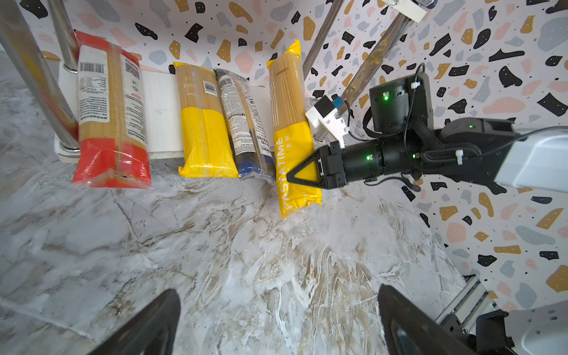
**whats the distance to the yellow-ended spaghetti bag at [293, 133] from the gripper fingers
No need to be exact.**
It's 12 inches.

